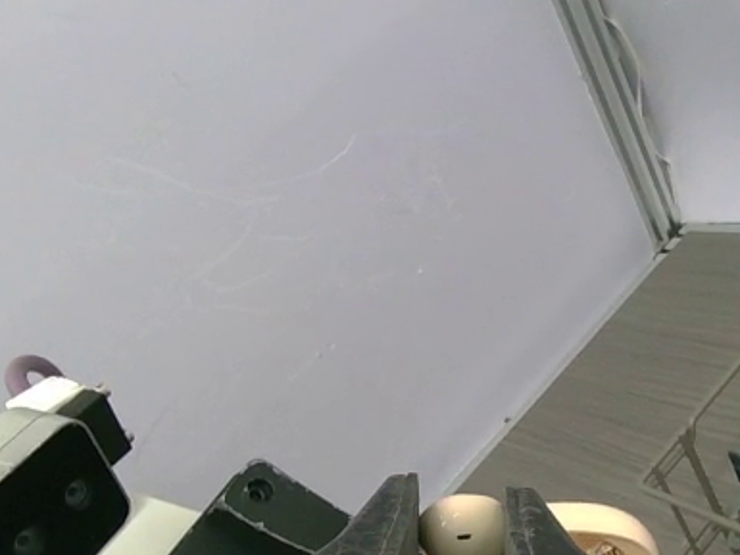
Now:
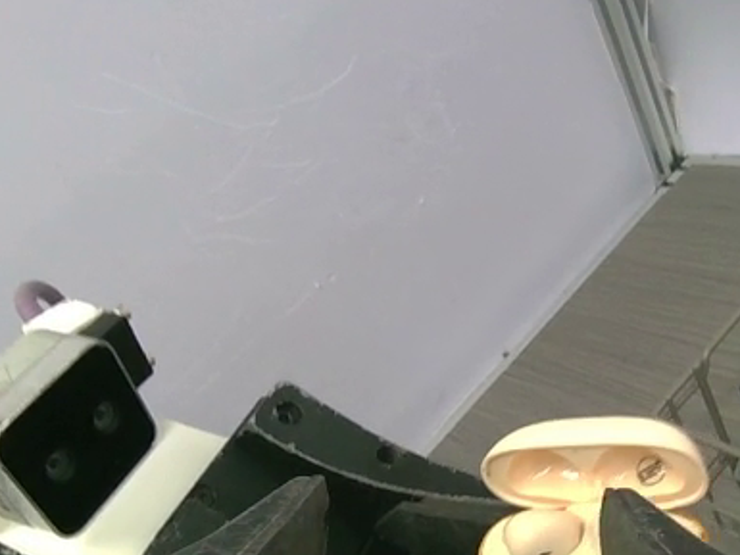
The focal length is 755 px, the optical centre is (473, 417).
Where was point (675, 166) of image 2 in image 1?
[673, 233]
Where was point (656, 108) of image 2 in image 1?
[652, 179]
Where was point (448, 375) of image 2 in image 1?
[450, 441]
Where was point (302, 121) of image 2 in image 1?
[304, 197]
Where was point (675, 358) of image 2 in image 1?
[673, 422]
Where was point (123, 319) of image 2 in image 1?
[102, 397]
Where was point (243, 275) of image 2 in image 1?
[244, 345]
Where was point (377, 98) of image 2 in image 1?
[377, 174]
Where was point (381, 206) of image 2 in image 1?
[381, 276]
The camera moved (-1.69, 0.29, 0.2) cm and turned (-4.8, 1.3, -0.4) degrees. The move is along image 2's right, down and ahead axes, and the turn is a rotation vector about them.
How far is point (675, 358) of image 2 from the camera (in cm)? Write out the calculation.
Match in image 1: (673, 422)
Lens distortion: small
Without the rotation = (673, 422) rotated by (4.8, -1.3, 0.4) degrees = (655, 360)
Shift in x = 655 - 675 = -20 px
Pixels from centre = 655 - 473 = 182 px
Depth = (focal length * move right - pixels from centre * move ahead) / shift = (755 * (-1.69) - 182 * 0.2) / (-20) = (-1275.95 - 36.4) / (-20) = -1312.35 / (-20) = 65.6 cm
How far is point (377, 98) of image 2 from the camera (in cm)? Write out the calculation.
Match in image 1: (377, 174)
Lens distortion: small
Without the rotation = (377, 174) rotated by (4.8, -1.3, 0.4) degrees = (358, 100)
Shift in x = 358 - 377 = -19 px
Pixels from centre = 358 - 473 = -115 px
Depth = (focal length * move right - pixels from centre * move ahead) / shift = (755 * (-1.69) - (-115) * 0.2) / (-19) = (-1275.95 - (-23)) / (-19) = -1252.95 / (-19) = 65.9 cm
